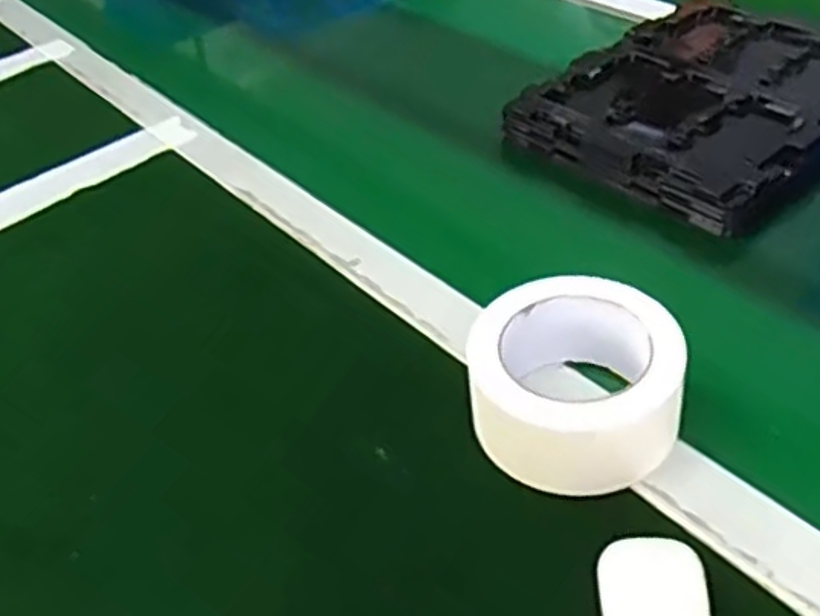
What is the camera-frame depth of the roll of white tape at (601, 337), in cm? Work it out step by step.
Opposite edges: (468, 380), (685, 380)
Physical size across the view ≈ 11.6 cm
Size in the image = 685 - 468 = 217 px
Focal length ≈ 890 px
Distance = focal length × physical size / size in the image = 890 × 11.6 / 217 = 47.6 cm
